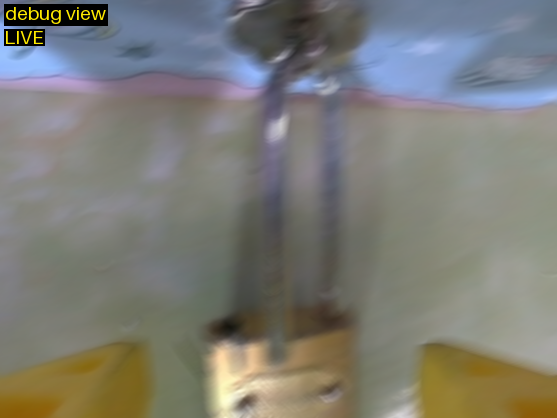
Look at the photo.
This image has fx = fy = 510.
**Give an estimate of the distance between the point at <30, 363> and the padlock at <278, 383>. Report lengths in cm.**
5.2

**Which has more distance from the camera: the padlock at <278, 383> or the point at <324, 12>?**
padlock at <278, 383>

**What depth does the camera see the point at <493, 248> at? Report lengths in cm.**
13.2

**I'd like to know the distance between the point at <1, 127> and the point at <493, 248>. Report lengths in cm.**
12.2

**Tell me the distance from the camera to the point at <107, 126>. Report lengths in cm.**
11.4

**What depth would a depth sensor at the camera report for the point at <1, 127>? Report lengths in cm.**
10.9

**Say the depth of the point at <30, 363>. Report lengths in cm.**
10.6

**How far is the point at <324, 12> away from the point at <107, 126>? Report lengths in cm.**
6.2

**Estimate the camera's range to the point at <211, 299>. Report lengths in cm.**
11.6

